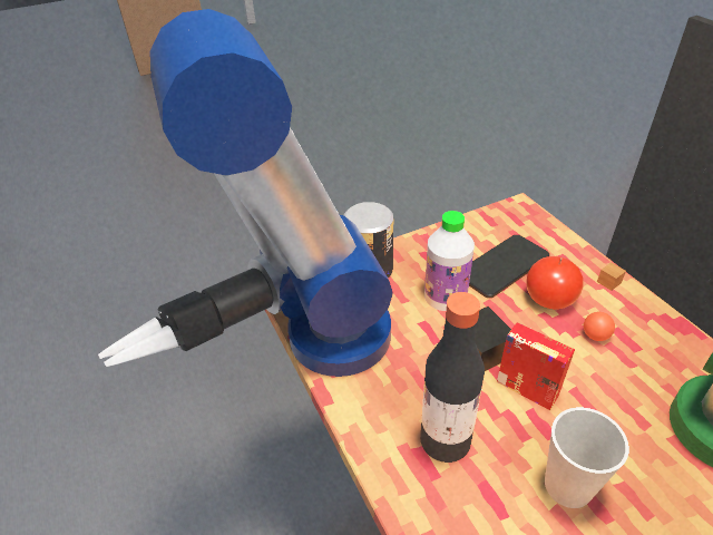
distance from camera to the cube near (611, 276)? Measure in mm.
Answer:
Approximately 825mm.
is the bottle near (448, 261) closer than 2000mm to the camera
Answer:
Yes
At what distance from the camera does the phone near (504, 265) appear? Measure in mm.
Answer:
Estimated at 874mm.
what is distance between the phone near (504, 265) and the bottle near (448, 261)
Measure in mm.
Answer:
That's roughly 162mm.
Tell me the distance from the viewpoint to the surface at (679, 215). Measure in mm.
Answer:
Roughly 1116mm.
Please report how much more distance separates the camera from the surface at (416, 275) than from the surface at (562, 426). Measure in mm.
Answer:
That's about 292mm.
